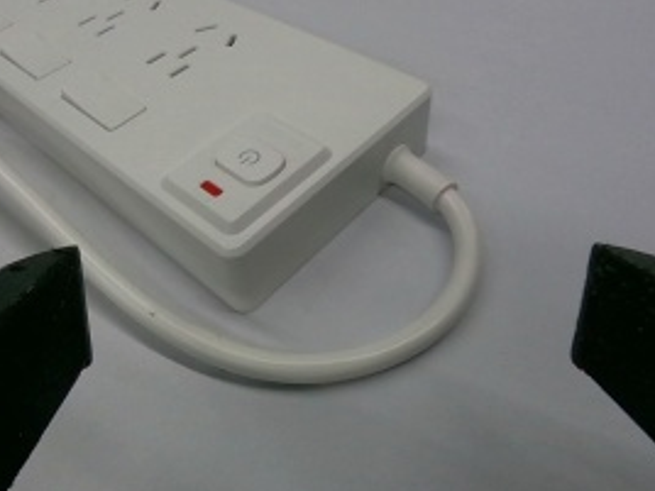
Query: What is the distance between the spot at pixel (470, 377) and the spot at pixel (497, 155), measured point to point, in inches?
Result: Approximately 3 inches
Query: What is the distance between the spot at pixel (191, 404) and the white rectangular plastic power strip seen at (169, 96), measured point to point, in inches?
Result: Approximately 4 inches
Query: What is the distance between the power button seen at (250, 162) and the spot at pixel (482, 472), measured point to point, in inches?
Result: Approximately 4 inches
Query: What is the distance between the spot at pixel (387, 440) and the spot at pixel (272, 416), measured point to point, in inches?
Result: Approximately 1 inch
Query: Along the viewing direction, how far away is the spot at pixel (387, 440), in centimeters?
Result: Approximately 12 centimeters
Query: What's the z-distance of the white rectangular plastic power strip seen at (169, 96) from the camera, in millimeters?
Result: Approximately 161 millimeters
